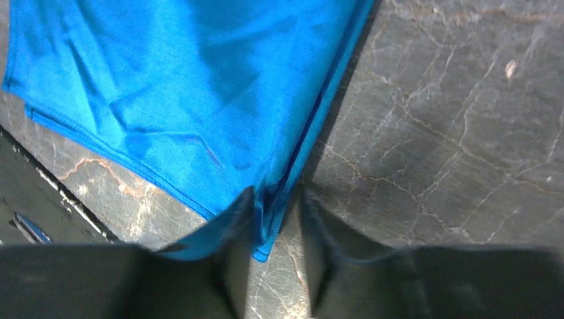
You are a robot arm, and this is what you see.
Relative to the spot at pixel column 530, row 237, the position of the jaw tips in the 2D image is higher.
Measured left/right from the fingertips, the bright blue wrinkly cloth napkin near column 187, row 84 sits 5.1 centimeters left.
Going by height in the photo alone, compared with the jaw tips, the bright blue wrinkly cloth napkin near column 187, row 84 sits higher.
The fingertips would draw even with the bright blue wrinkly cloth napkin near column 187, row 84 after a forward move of 5.5 centimeters.
